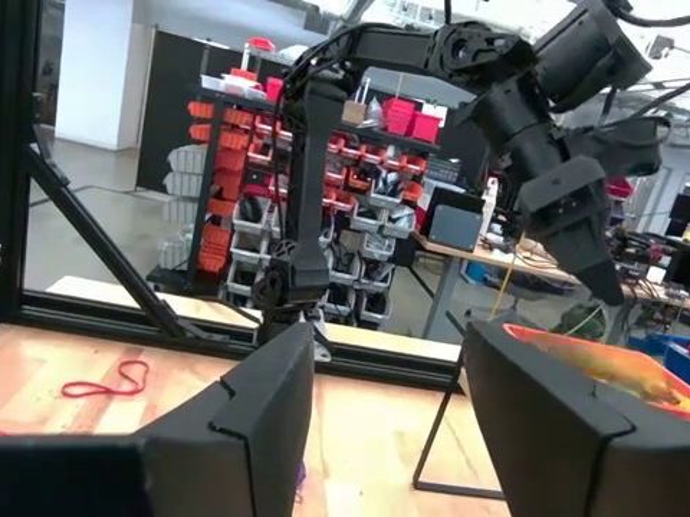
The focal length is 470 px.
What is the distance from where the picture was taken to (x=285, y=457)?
77 millimetres

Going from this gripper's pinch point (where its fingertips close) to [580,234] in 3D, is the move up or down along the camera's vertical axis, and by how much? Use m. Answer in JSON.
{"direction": "up", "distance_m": 0.037}

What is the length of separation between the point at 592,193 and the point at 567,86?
0.096 m

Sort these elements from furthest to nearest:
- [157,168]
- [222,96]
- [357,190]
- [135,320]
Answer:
[157,168] → [222,96] → [357,190] → [135,320]

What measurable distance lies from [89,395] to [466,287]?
3.579m

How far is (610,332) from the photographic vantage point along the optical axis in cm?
288.4

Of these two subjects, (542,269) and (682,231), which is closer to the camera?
(542,269)

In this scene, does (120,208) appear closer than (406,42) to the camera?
No

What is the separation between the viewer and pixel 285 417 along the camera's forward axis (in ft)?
0.248

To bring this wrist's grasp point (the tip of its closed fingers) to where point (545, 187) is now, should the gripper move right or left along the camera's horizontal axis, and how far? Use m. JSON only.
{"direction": "right", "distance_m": 0.128}

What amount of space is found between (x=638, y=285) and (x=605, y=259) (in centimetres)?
256.5

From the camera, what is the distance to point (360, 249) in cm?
233.9

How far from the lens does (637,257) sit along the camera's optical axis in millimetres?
3028

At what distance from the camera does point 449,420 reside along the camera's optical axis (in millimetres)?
641

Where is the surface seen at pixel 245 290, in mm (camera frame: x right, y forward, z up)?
(-487, 2271, -158)

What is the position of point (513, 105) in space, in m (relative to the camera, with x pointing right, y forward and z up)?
(0.144, 0.397, 0.130)

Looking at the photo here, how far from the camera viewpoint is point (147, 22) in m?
4.752

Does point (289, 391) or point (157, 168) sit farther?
point (157, 168)

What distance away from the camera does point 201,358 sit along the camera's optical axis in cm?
63.6

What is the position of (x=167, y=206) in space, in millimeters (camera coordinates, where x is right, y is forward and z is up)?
(-1071, 2803, 316)

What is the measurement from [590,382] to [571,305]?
3858 mm

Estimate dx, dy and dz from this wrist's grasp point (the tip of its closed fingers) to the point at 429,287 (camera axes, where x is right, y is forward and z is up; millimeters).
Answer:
(659, 3612, -216)

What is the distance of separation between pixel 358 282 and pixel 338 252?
0.609ft

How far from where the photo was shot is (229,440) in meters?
0.055

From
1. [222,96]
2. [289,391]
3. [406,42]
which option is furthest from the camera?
[222,96]

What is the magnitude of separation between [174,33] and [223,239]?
264.6 cm

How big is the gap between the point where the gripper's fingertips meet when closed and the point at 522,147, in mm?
333
